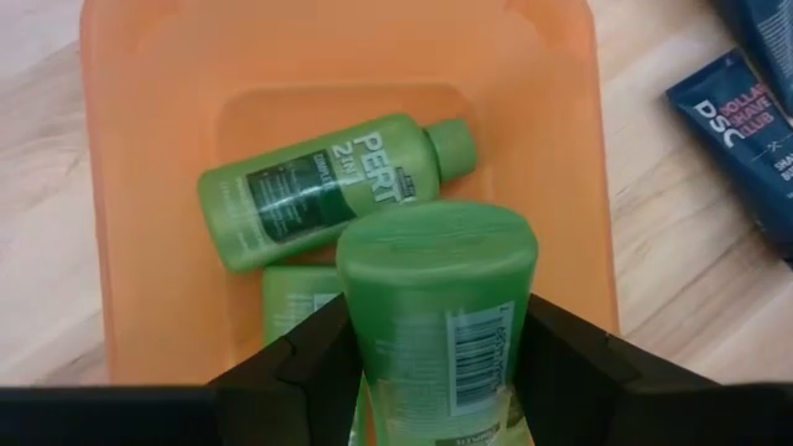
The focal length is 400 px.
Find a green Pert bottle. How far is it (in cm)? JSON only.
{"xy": [436, 325], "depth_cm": 7.2}
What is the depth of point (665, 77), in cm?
18.6
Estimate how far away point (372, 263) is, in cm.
7.3
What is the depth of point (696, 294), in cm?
18.6
